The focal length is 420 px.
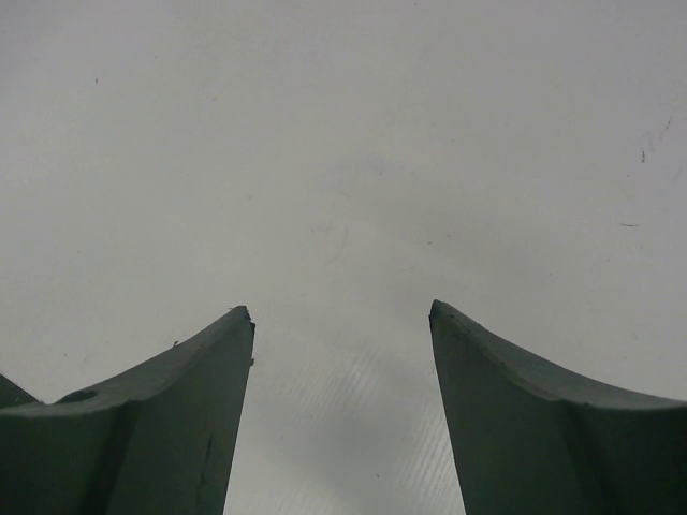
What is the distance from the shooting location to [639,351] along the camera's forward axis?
0.984ft

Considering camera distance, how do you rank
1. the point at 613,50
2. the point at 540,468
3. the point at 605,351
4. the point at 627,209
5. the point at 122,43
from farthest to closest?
the point at 122,43 → the point at 613,50 → the point at 627,209 → the point at 605,351 → the point at 540,468

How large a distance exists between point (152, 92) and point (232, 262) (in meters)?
0.208

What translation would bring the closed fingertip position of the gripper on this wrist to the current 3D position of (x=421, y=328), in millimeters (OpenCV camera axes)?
(60, 32, 169)

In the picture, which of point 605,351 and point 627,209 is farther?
point 627,209

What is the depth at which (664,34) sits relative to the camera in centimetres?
38.7

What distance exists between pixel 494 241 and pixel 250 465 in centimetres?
25.0

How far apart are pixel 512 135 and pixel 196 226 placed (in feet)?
0.942

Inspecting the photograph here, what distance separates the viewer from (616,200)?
1.111 ft

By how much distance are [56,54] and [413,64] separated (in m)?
0.380

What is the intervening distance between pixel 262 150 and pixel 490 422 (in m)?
0.340

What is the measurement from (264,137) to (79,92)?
0.684 ft

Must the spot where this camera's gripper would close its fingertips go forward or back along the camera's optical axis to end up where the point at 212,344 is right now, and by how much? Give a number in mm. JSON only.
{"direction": "back", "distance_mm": 44}

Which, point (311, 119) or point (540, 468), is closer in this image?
point (540, 468)

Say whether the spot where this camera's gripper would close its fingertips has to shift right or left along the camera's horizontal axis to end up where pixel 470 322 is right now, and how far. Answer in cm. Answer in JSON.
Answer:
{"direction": "right", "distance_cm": 3.8}

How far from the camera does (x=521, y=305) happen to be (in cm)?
31.8

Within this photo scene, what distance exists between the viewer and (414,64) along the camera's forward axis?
400mm

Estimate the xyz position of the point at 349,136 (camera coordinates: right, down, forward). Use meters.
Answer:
(0.004, -0.115, 0.379)

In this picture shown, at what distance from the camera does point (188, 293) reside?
1.125ft

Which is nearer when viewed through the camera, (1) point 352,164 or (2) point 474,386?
(2) point 474,386

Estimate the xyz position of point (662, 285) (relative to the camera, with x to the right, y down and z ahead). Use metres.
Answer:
(0.240, 0.017, 0.313)

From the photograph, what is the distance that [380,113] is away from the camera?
0.385m

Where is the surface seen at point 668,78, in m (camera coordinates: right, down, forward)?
(0.290, -0.165, 0.372)

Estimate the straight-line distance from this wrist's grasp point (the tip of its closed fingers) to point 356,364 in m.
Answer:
0.174

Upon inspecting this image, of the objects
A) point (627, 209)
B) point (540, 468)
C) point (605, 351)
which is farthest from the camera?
point (627, 209)

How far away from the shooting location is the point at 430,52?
15.88 inches

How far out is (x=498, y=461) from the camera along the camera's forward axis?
0.085 metres
